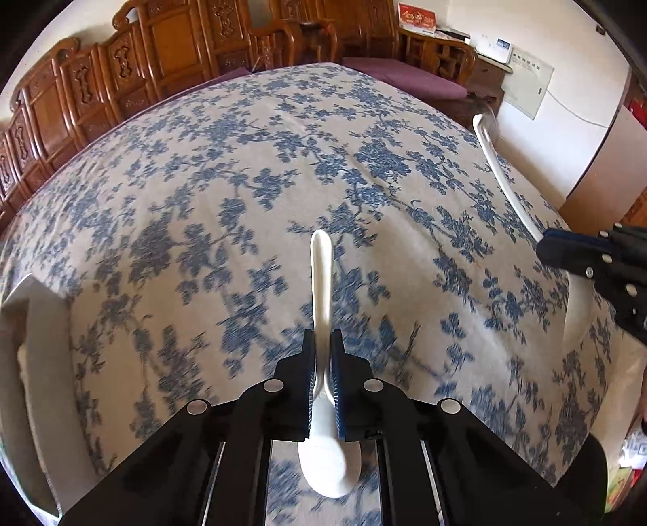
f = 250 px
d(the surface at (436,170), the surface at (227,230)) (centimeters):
20.8
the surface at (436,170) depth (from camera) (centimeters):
22.1
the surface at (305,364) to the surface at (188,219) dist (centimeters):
16.4
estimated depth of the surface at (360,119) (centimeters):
27.3
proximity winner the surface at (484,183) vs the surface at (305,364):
surface at (305,364)
